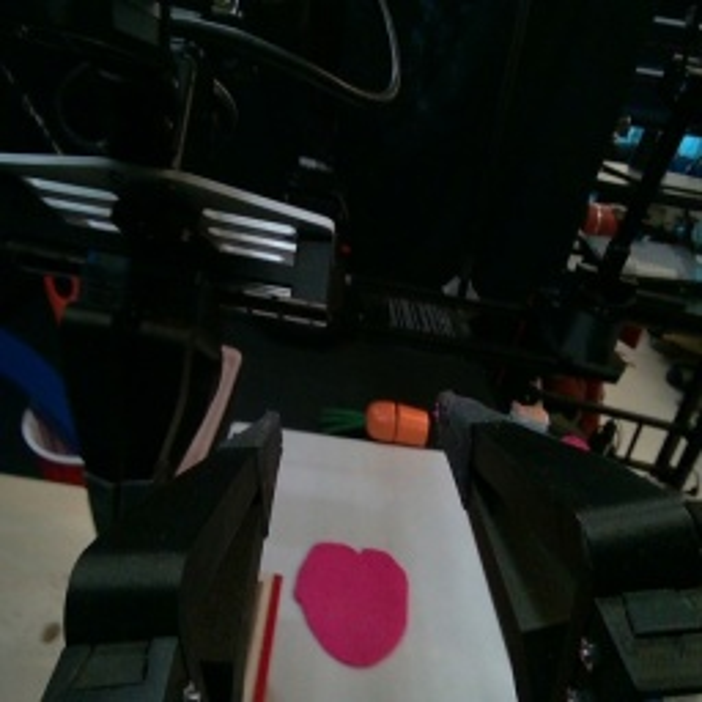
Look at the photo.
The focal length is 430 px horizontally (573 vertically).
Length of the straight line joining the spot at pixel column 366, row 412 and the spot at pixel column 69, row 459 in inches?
It's about 14.1in.
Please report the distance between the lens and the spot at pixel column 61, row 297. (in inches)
Around 12.8in.
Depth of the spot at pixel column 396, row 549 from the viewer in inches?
I'd estimate 17.0in.
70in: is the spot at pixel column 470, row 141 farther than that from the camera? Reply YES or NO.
NO
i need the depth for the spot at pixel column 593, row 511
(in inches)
The camera is 3.0in from the spot at pixel column 593, row 511.
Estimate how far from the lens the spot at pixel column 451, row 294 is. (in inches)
Roughly 39.4in.
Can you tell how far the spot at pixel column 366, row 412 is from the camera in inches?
That's 22.6in.
